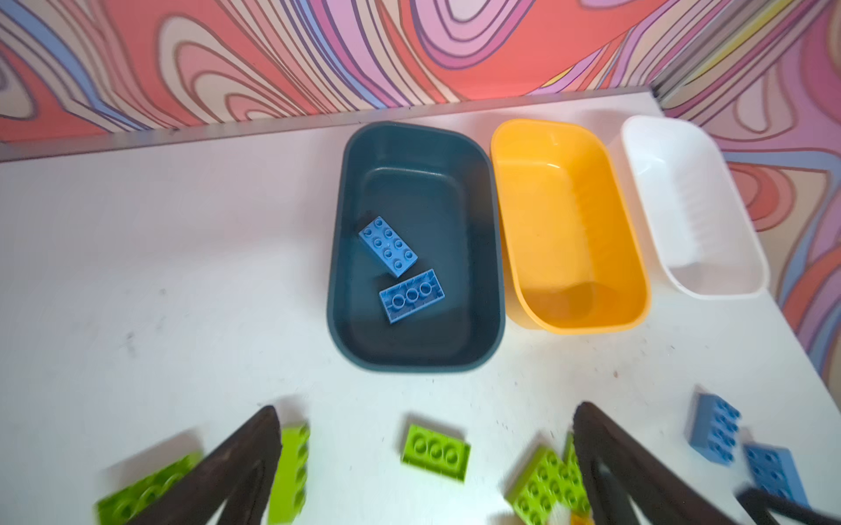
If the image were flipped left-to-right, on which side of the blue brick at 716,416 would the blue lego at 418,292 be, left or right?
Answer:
right
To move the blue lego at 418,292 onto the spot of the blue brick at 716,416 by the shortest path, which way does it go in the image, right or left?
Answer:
right
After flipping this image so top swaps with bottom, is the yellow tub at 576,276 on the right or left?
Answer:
right
